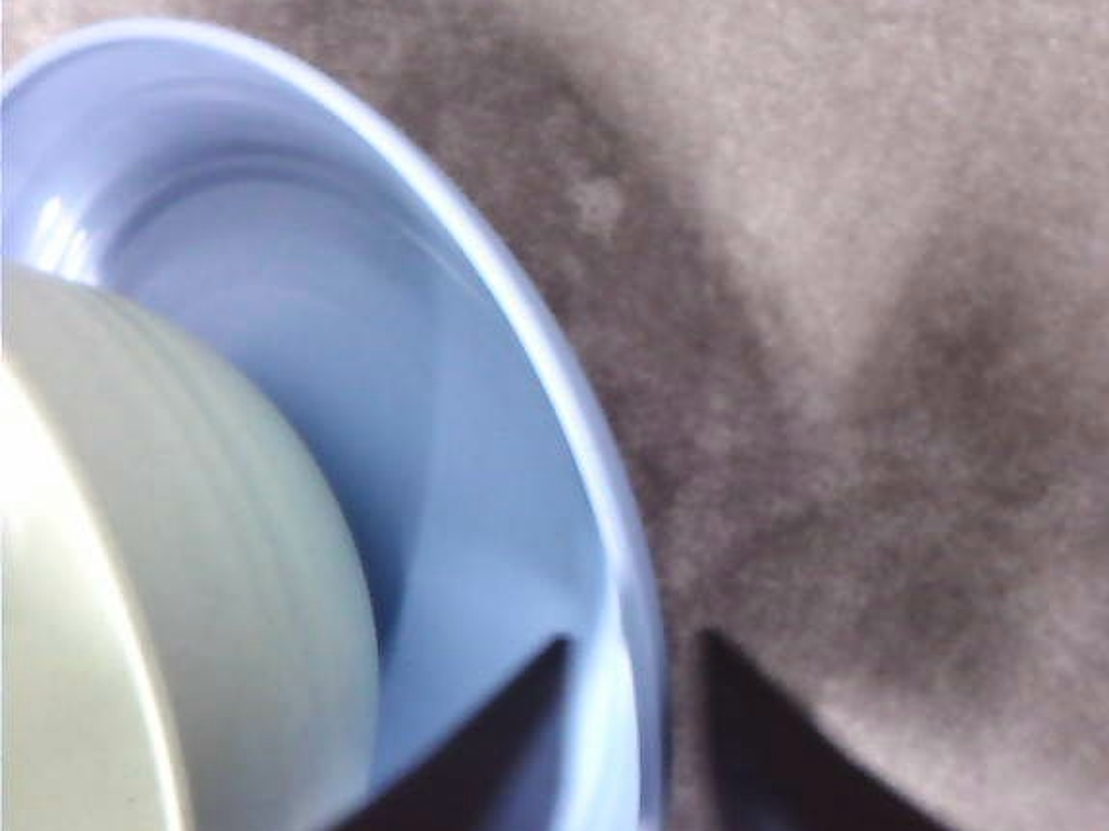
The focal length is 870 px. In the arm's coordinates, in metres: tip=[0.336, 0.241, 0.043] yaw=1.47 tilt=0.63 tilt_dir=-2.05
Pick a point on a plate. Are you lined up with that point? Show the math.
Plate: at (465, 436)
Going straight down, the gripper lands at: (639, 661)
Error right in the picture ~ -0.034 m
Error up in the picture ~ 0.029 m
Picture right, in the arm's axes = (cos(yaw), sin(yaw)) = (cos(1.47), sin(1.47)) = (0.101, 0.995)
Picture up, in the arm's axes = (-sin(yaw), cos(yaw)) = (-0.995, 0.101)
Move = error right * picture right + error up * picture up = -0.034 * (0.101, 0.995) + 0.029 * (-0.995, 0.101) = (-0.032, -0.031) m
Target = tip + move = (0.336, 0.241) + (-0.032, -0.031) = (0.304, 0.210) m
Length of the move = sqrt((-0.032)**2 + (-0.031)**2) = 0.045 m
Lined up (within 0.02 m)? 0.045 >= 0.02, so no
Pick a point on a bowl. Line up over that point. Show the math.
Bowl: at (176, 650)
Going straight down, the gripper lands at: (639, 661)
Error right in the picture ~ -0.033 m
Error up in the picture ~ 0.009 m
Picture right, in the arm's axes = (cos(yaw), sin(yaw)) = (cos(1.47), sin(1.47)) = (0.101, 0.995)
Picture up, in the arm's axes = (-sin(yaw), cos(yaw)) = (-0.995, 0.101)
Move = error right * picture right + error up * picture up = -0.033 * (0.101, 0.995) + 0.009 * (-0.995, 0.101) = (-0.012, -0.032) m
Target = tip + move = (0.336, 0.241) + (-0.012, -0.032) = (0.324, 0.209) m
Length of the move = sqrt((-0.012)**2 + (-0.032)**2) = 0.034 m
Lined up before moving (within 0.02 m)? 0.034 >= 0.02, so no
